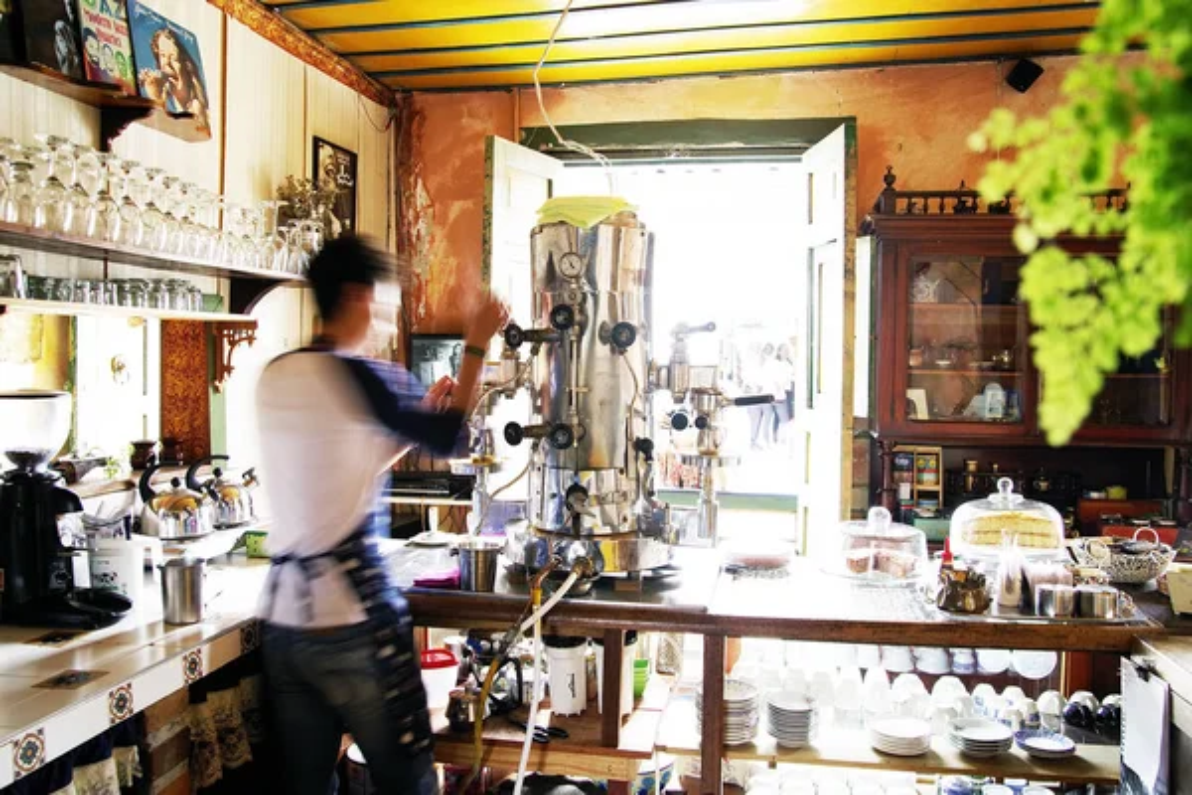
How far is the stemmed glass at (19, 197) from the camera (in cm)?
223.4
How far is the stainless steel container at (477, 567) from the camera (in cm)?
226.6
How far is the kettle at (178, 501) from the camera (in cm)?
261.9
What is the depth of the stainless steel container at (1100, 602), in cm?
201.6
